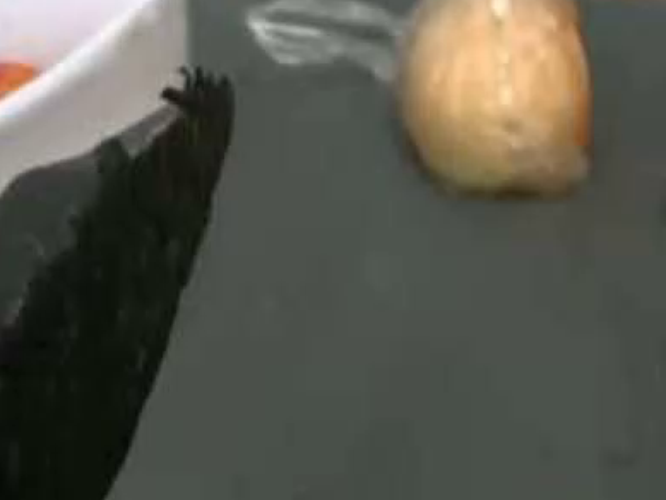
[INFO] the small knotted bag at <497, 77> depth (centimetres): 31.4
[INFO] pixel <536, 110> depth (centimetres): 31.1
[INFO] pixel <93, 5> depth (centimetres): 38.4
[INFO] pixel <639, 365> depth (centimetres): 26.2
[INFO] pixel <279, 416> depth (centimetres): 28.2
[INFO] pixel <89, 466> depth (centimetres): 9.8
